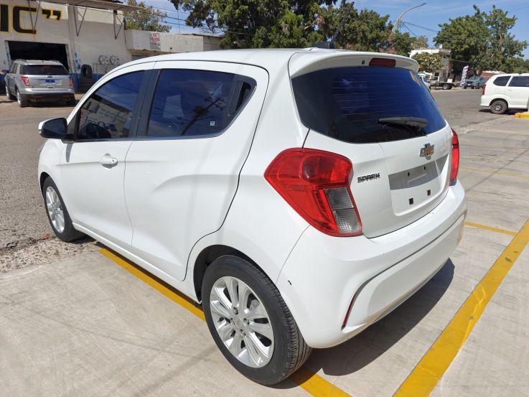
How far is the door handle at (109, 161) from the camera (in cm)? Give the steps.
Edges: (102, 156), (116, 165)
Actual size ≈ 10.4 cm
Size in pixels = √((116 - 102)² + (165 - 156)²) = 17 px
Focal length ≈ 350 px
Depth = focal length · actual size / size in pixels = 350 · 10.4 / 17 = 214.1 cm
